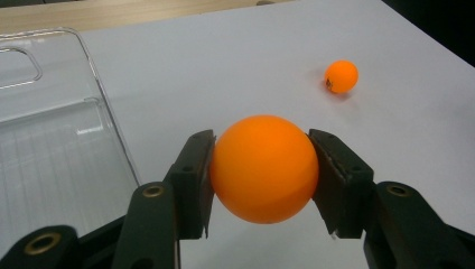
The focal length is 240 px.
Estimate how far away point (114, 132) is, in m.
0.228
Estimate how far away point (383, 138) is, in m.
0.289
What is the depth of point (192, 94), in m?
0.270
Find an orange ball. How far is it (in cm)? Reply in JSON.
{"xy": [264, 161], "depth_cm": 6.6}
